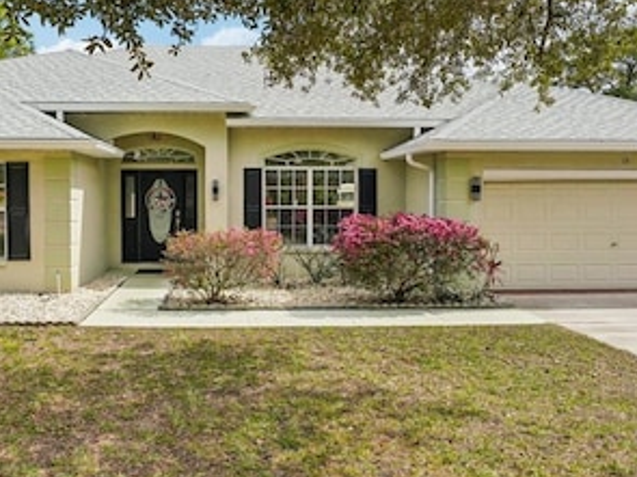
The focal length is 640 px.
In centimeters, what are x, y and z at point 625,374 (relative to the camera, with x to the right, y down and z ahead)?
(297, 134, 725)

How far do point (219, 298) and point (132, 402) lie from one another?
4922 mm

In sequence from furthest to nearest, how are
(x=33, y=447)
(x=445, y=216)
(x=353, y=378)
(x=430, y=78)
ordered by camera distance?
(x=445, y=216) → (x=430, y=78) → (x=353, y=378) → (x=33, y=447)

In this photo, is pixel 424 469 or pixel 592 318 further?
pixel 592 318

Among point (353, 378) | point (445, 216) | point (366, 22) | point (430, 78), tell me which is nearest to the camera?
point (353, 378)

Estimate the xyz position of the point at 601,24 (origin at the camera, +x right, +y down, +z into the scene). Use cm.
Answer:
(356, -280, 908)

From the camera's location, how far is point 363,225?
35.7 ft

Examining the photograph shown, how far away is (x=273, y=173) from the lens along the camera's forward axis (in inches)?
530

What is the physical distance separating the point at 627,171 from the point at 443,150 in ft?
11.4

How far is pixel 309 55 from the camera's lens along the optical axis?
315 inches

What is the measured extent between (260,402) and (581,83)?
6.69 meters

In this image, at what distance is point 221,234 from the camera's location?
34.5ft

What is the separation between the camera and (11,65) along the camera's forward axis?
47.2 feet

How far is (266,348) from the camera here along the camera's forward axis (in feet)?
25.0

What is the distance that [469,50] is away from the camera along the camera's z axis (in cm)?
893

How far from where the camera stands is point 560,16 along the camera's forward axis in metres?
8.78

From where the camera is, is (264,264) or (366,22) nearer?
(366,22)

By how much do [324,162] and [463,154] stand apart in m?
2.93

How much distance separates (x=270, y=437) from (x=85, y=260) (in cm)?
803

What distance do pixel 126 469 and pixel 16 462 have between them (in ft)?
2.57

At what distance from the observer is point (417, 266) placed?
10.8 meters

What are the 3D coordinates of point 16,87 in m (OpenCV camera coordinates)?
(-6.51, -3.27, 12.68)
